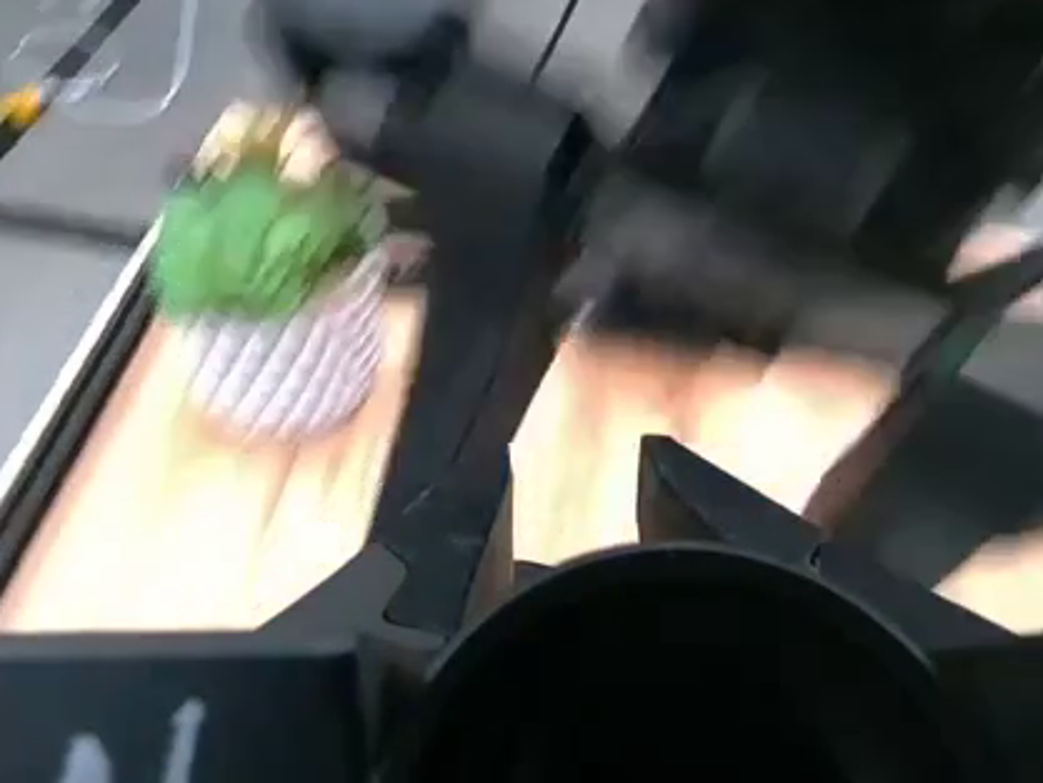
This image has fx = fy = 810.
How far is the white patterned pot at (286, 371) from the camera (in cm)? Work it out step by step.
True size: about 12.5 cm
Edges: (196, 401), (382, 328)
Size in pixels = sqrt((382 - 196)^2 + (401 - 328)^2) = 200 px
Distance = focal length * true size / size in pixels = 810 * 12.5 / 200 = 50.6 cm
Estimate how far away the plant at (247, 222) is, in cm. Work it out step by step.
True size: about 9.7 cm
Edges: (203, 170), (311, 296)
Size in pixels = sqrt((311 - 203)^2 + (296 - 170)^2) = 166 px
Distance = focal length * true size / size in pixels = 810 * 9.7 / 166 = 47.3 cm
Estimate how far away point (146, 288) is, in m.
0.60
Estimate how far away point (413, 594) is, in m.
0.07
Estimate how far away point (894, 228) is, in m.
0.12
